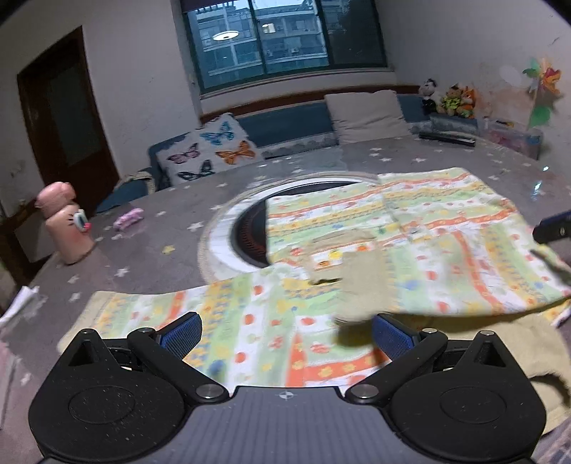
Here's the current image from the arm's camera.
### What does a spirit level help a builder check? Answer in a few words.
Whether a surface is level or upright

### I want to know how far the spot near (360,286) is from the camera. A rough figure will do.
19 centimetres

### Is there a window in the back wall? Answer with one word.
Yes

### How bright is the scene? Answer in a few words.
Bright and evenly lit

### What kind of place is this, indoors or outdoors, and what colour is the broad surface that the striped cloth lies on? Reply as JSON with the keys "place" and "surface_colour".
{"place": "indoors", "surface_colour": "grey"}

